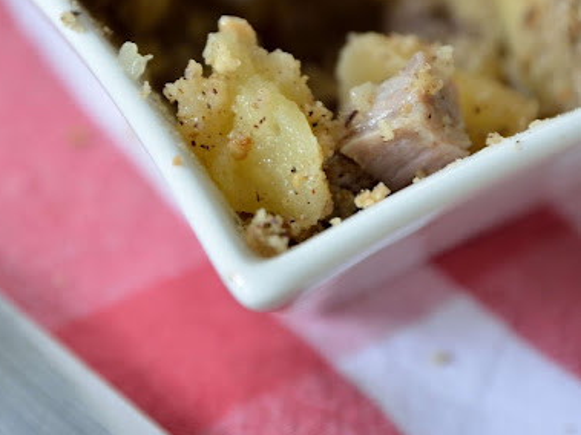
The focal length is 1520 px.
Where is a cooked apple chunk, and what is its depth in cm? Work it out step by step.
Pixel: (256, 127)
Endpoints: (209, 37), (311, 227)
Span in the image = √((311 − 209)² + (227 − 37)²) = 216 px
Real span ≈ 3.2 cm
Distance from the camera = focal length × real span ÷ span in the image = 1520 × 3.2 ÷ 216 = 22.5 cm
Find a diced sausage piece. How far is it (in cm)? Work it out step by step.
Pixel: (407, 121)
Endpoints: (368, 172), (451, 57)
Span in the image = √((451 − 368)² + (172 − 57)²) = 142 px
Real span ≈ 2.1 cm
Distance from the camera = focal length × real span ÷ span in the image = 1520 × 2.1 ÷ 142 = 22.5 cm
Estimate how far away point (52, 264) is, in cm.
28.0
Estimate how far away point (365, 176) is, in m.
0.230
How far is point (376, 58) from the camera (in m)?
0.247
